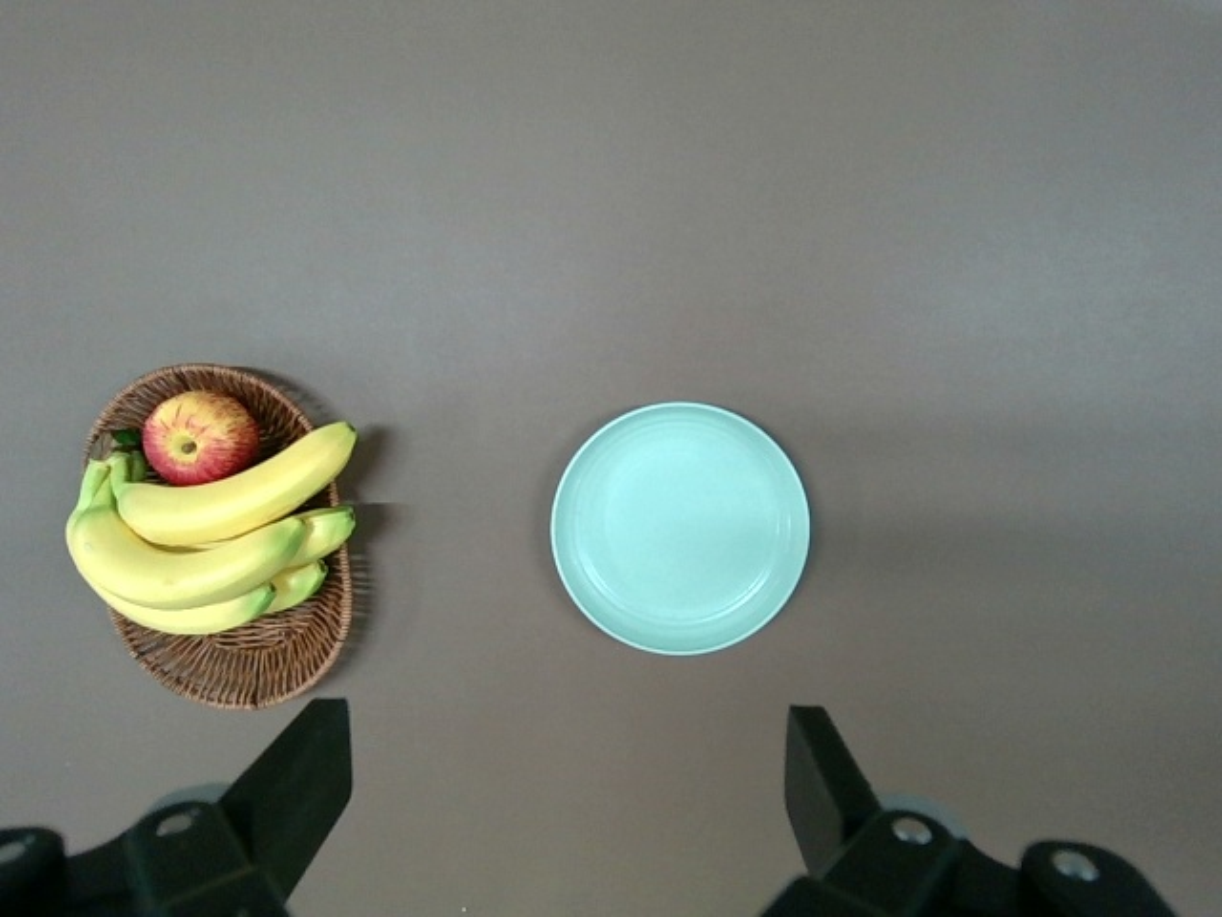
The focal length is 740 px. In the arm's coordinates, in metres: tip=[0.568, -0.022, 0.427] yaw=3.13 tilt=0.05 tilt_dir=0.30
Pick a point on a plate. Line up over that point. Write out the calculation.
Plate: at (680, 514)
Going straight down, the gripper lands at: (627, 490)
Error right in the image: about 0.041 m
Error up in the image: about -0.021 m
Image right, in the arm's axes = (cos(yaw), sin(yaw)) = (cos(3.13), sin(3.13)) = (-1.000, 0.012)
Image up, in the arm's axes = (-sin(yaw), cos(yaw)) = (-0.012, -1.000)
Move = error right * image right + error up * image up = 0.041 * (-1.000, 0.012) + (-0.021) * (-0.012, -1.000) = (-0.041, 0.021) m
New position = tip + move = (0.568, -0.022) + (-0.041, 0.021) = (0.527, -0.001) m
Length of the move = sqrt((-0.041)^2 + 0.021^2) = 0.046 m
Lined up already (within 0.02 m)? 0.046 >= 0.02, so no
